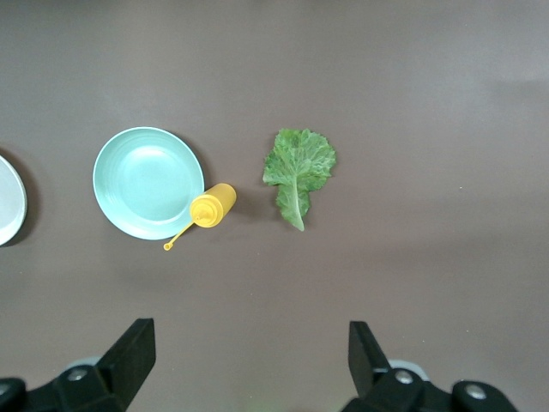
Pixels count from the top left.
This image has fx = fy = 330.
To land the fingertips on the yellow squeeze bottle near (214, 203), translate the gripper 72 mm to the left, 30 mm up and 302 mm forward.
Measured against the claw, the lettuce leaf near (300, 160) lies right.
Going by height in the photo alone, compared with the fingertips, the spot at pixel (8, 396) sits lower.
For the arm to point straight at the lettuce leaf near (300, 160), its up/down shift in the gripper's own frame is 92 mm up.
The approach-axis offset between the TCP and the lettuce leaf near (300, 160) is 418 mm.
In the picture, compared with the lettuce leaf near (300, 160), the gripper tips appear lower.
